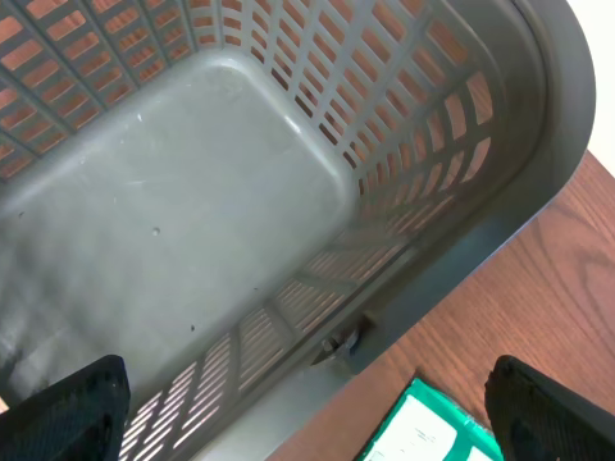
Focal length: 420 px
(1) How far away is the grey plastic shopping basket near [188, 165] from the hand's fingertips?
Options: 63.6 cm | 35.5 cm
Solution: 35.5 cm
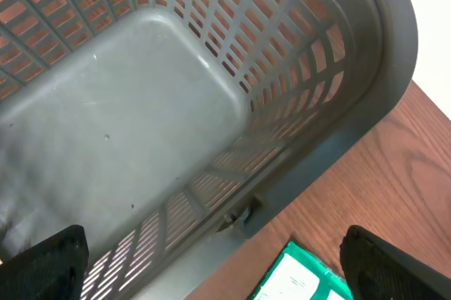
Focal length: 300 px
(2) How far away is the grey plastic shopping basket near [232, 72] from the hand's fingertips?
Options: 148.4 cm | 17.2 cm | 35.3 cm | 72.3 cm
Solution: 35.3 cm
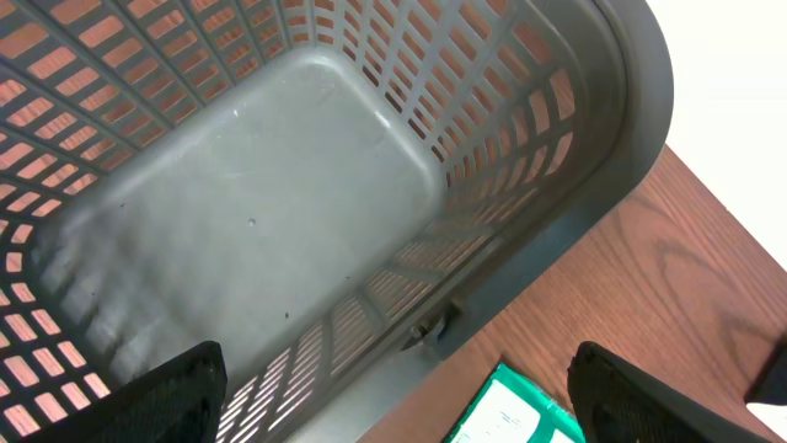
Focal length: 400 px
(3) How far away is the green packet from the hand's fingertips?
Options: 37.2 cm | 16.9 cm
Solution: 37.2 cm
